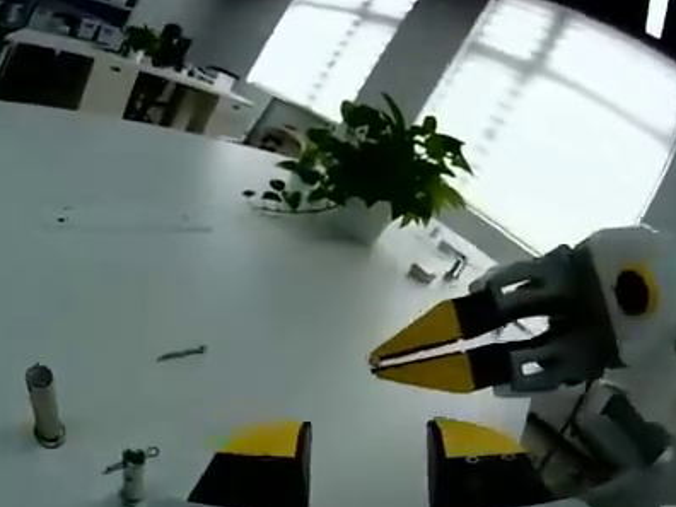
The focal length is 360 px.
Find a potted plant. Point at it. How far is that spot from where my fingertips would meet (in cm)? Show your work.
Where the fingertips would meet: pixel (373, 433), depth ≈ 11.6 cm
Potted plant: pixel (379, 171), depth ≈ 81.3 cm
Ahead = object depth - fingertip depth = 81.3 - 11.6 = 69.7 cm
Right of the fingertips ≈ 3.5 cm
Down from the fingertips ≈ -27.3 cm
Distance = sqrt(ahead^2 + right^2 + down^2) = sqrt(69.7^2 + 3.5^2 + (-27.3)^2) = 74.9 cm
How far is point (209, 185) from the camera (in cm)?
72.1
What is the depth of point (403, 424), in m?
0.391
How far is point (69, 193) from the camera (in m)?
0.397
